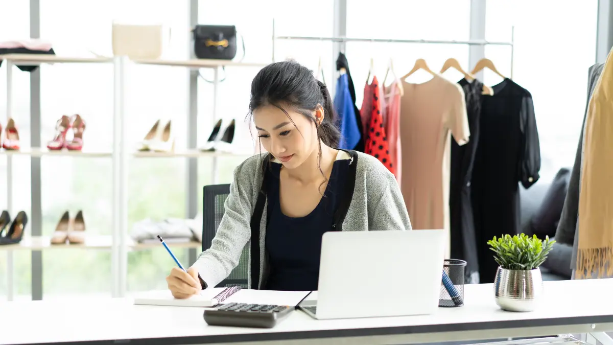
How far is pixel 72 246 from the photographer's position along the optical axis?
2941 millimetres

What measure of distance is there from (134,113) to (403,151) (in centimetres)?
160

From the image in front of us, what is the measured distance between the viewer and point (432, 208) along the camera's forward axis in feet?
9.32

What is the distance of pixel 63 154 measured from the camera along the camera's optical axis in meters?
2.94

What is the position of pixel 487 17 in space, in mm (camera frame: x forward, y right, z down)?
(3672, 1120, -957)

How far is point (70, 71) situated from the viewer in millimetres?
3412

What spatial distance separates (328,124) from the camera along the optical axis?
1.86 meters

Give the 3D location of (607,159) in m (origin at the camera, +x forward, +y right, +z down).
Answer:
(2.30, 1.17, -0.05)

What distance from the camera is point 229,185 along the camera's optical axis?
206 centimetres

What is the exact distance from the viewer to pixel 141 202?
12.0 ft

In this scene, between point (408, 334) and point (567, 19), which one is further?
point (567, 19)

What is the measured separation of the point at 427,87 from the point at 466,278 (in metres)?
0.94

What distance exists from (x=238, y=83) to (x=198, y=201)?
746 mm

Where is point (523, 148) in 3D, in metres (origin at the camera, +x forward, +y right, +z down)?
(2.82, 1.03, -0.11)

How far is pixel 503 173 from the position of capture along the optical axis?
2.86m

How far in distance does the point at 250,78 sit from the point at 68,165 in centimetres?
119

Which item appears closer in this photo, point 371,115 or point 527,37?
point 371,115

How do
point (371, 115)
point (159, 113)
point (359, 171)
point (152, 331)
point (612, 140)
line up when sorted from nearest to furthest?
point (152, 331) → point (359, 171) → point (612, 140) → point (371, 115) → point (159, 113)

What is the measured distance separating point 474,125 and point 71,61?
2011mm

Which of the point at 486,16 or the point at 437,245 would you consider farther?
the point at 486,16

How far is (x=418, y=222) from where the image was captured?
2.86 meters

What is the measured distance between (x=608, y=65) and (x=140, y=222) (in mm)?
2303

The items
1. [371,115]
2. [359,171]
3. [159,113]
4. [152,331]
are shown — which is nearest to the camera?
[152,331]
